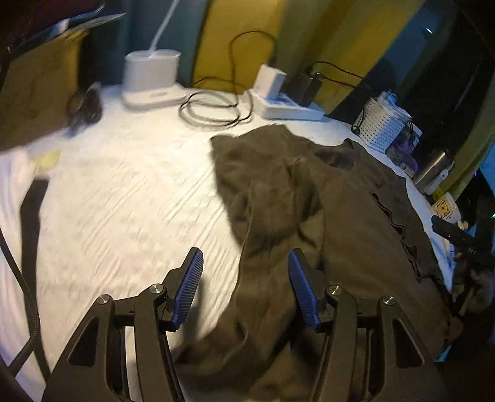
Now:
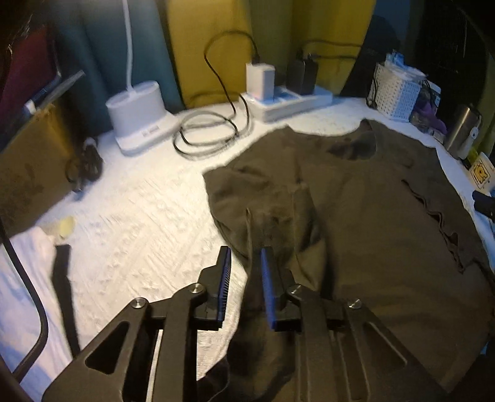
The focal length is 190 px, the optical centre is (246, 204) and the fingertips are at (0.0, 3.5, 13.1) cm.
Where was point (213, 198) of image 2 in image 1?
[223, 158]
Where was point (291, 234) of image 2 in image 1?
[292, 203]
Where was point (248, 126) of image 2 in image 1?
[249, 116]
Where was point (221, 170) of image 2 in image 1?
[231, 138]
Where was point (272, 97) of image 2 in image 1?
[274, 99]
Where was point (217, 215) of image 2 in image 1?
[226, 174]
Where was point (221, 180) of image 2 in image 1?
[232, 144]
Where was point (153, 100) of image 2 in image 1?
[170, 68]
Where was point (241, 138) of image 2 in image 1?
[241, 124]
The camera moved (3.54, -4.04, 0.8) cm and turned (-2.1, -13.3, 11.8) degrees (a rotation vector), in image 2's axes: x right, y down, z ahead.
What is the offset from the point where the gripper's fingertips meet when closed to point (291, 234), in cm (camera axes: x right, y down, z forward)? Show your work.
Match in image 1: (292, 203)
Lens distortion: small
Corrected for the turn = (292, 203) rotated by (2.1, 13.3, -11.8) degrees = (340, 181)
Parallax in y = 181 - 234 = -53 px
Pixels from centre = 181 - 204 = -23 px
Depth = (focal length * move down - pixels from centre * move ahead) / parallax = (190 * (-4.04) - (-23) * 0.8) / (-53) = (-767.6 - (-18.4)) / (-53) = -749.2 / (-53) = 14.1 cm
Right of the camera = (x - centre x) * depth / focal length = (291 - 246) * 14.1 / 190 = 3.3 cm
Down from the camera = (y - centre y) * depth / focal length = (234 - 204) * 14.1 / 190 = 2.2 cm
Offset = (right, down, depth) - fingertips = (3.3, 2.2, 14.1) - (0.0, 3.5, 13.1) = (3.3, -1.3, 1.0) cm
Between the fingers? maybe
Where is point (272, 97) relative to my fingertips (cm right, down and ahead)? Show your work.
Match in image 1: (274, 99)
Lens distortion: too large to triangulate
Depth ≈ 27.5 cm
Right of the camera ≈ 4.2 cm
Down from the camera ≈ -17.4 cm
Offset = (right, down, depth) - fingertips = (4.2, -17.4, 27.5) - (0.0, 3.5, 13.1) = (4.2, -20.9, 14.4) cm
Between the fingers? no
